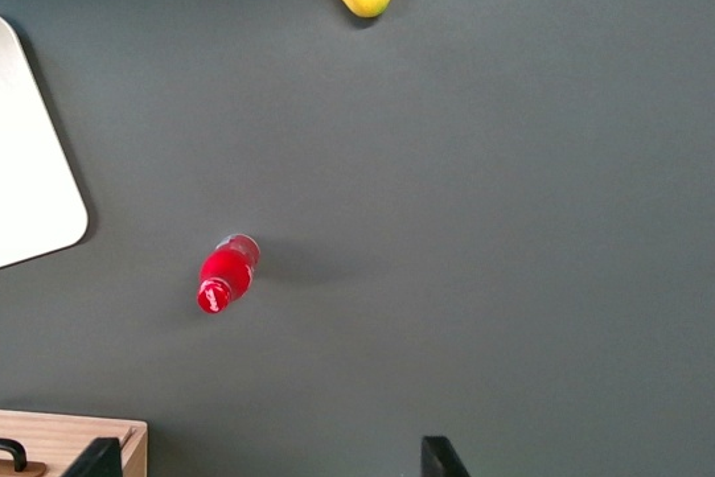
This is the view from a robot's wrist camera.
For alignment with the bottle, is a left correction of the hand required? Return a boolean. True
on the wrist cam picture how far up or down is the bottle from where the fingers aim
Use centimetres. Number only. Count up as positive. 0.8
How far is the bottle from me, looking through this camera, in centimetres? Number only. 46.6
